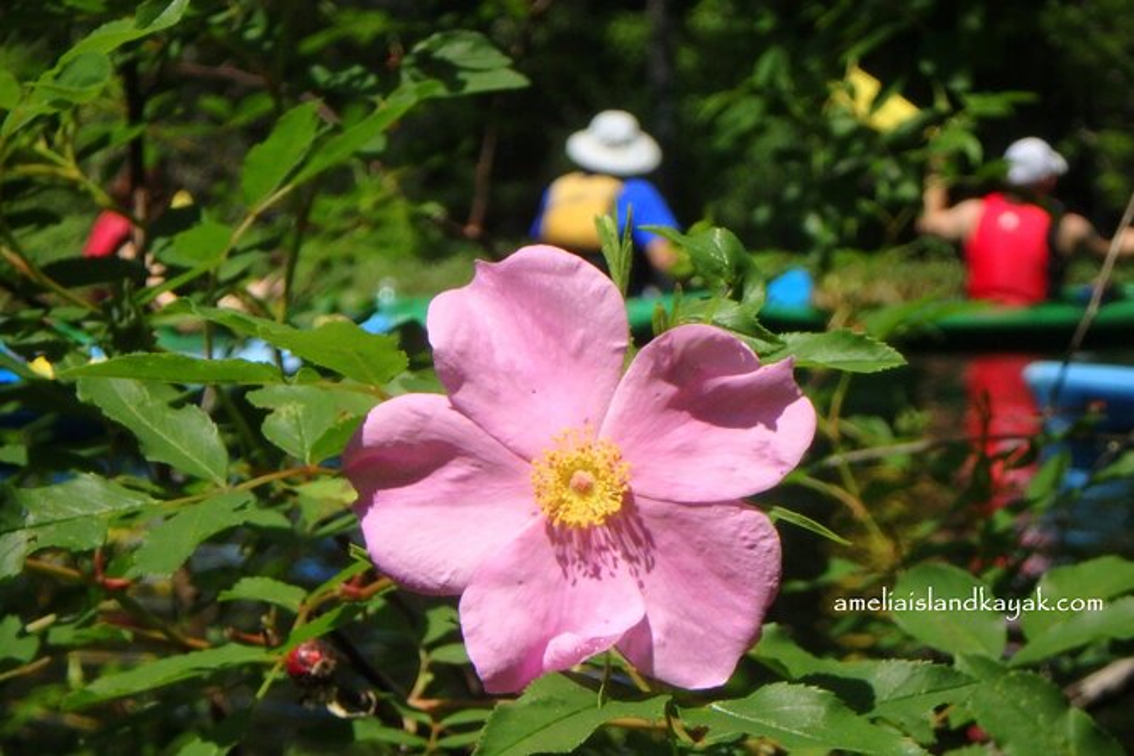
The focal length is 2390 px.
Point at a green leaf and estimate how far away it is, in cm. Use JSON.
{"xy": [872, 682], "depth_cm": 37.1}
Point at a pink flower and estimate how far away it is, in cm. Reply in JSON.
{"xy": [582, 480], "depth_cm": 33.7}
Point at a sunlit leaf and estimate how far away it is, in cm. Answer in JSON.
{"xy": [177, 370], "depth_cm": 34.1}
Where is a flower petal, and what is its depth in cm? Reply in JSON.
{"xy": [707, 417], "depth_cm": 33.7}
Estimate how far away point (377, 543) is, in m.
0.337
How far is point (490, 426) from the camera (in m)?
0.341
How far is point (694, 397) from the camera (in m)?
0.336
